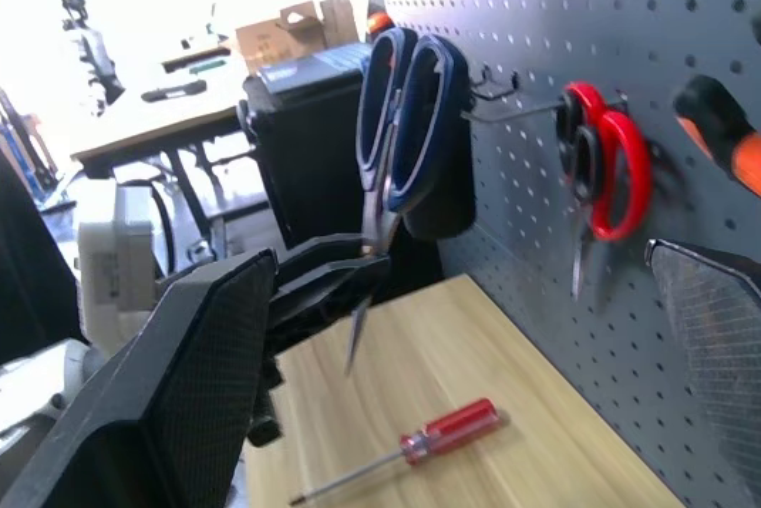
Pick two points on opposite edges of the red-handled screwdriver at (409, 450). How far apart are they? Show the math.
Physical span ~ 17.8 cm
Endpoints: (291, 506), (496, 410)
Apparent span = sqrt((496 - 291)**2 + (506 - 410)**2) = 226 px
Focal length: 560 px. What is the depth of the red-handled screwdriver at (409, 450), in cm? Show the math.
Distance from the camera = focal length * physical span / apparent span = 560 * 17.8 / 226 = 44.1 cm
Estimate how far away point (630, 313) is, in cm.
37.1
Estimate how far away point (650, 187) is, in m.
0.312
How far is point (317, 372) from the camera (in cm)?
57.2
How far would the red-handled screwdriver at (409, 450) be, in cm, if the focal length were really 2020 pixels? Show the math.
Distance from the camera = focal length * physical span / apparent span = 2020 * 17.8 / 226 = 159.1 cm
